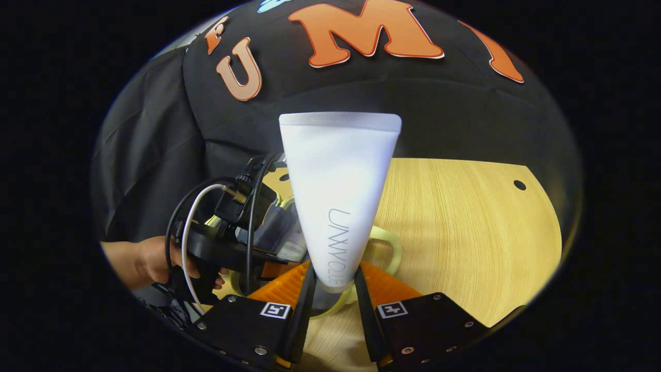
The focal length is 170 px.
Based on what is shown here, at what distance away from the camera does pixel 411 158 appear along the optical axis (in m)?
0.511

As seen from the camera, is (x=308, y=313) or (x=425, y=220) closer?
(x=308, y=313)

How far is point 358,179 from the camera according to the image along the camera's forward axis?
0.205 ft

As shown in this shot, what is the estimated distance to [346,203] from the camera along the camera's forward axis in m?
0.070

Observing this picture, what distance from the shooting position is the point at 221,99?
47.3 centimetres

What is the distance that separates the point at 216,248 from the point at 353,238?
0.139 meters

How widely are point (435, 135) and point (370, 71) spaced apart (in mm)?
282

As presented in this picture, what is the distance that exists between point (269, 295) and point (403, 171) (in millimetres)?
487

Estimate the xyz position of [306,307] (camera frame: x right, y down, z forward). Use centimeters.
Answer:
(-1.6, 8.2, 7.8)

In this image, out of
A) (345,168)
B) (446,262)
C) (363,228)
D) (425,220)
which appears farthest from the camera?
(425,220)

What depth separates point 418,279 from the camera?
0.217 m

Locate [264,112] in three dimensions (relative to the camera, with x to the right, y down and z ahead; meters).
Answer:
(-0.259, -0.338, 0.521)

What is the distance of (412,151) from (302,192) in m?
0.520

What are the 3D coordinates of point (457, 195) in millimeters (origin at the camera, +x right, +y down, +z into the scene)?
(320, 11, 338)

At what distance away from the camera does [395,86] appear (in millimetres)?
328

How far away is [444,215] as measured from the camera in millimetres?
307

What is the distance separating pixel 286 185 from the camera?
23.35 inches

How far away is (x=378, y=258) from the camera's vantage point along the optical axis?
277 millimetres

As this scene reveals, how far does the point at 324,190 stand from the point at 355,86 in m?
0.445

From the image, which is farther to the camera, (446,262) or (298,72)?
(298,72)

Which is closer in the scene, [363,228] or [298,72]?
[363,228]

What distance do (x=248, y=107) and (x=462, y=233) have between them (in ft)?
2.641

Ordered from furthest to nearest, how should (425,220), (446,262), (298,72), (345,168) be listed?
(298,72) → (425,220) → (446,262) → (345,168)
